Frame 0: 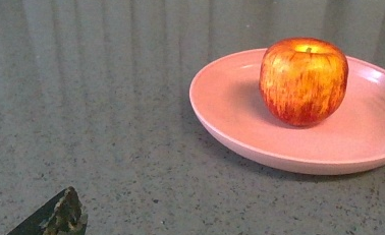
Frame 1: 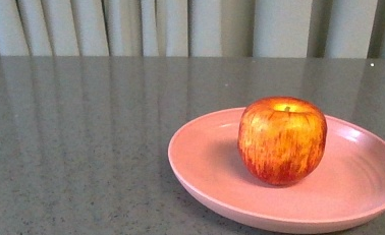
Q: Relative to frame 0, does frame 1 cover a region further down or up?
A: up
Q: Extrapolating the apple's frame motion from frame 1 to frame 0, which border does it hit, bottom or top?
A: top
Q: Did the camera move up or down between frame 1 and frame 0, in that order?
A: down
